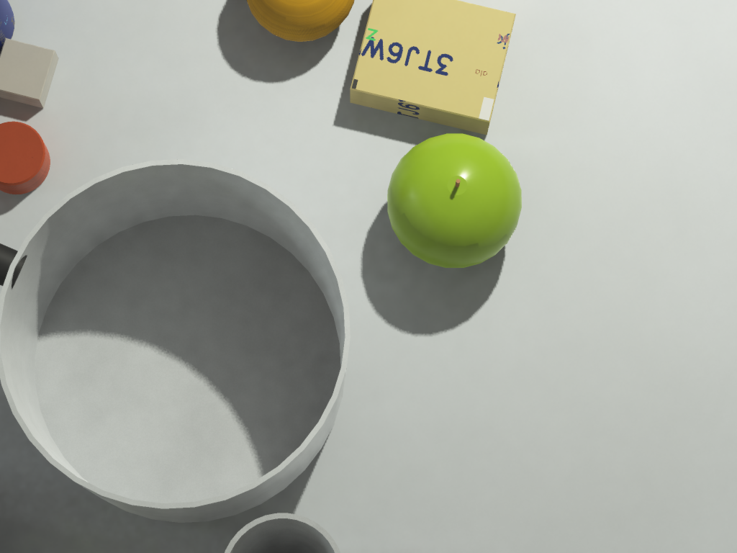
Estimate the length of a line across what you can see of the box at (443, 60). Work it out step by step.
Real size ≈ 8.8 cm
Edge pixels: (362, 41), (500, 74)
Size in the image = √((500 - 362)² + (74 - 41)²) = 142 px
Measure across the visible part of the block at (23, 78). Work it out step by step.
Real size ≈ 3.7 cm
Edge pixels: (18, 101), (32, 44)
Size in the image = √((32 - 18)² + (101 - 44)²) = 59 px
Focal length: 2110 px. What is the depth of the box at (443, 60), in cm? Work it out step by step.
Depth = focal length · real size / size in the image = 2110 · 8.8 / 142 = 130.8 cm
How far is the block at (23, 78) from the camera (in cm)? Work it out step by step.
Depth = focal length · real size / size in the image = 2110 · 3.7 / 59 = 132.3 cm
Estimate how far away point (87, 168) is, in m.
1.326
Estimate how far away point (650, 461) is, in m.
1.290
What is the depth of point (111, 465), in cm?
128.3
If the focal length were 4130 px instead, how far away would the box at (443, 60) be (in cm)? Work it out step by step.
Depth = focal length · real size / size in the image = 4130 · 8.8 / 142 = 255.9 cm
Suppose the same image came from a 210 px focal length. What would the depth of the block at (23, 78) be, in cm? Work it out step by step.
Depth = focal length · real size / size in the image = 210 · 3.7 / 59 = 13.2 cm
